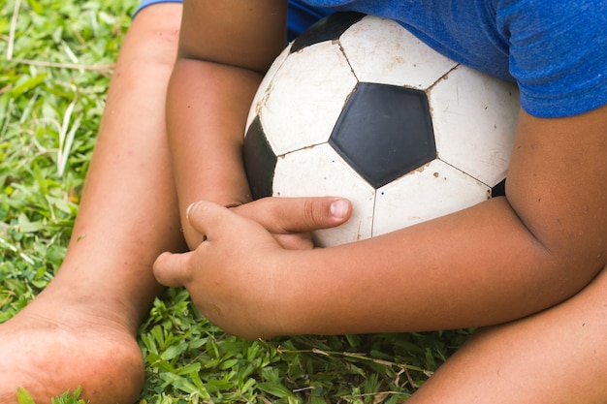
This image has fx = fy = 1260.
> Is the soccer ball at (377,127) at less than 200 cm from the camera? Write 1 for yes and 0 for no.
1
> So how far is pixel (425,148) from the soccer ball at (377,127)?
4.0 cm.
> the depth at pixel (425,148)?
96.9 cm.
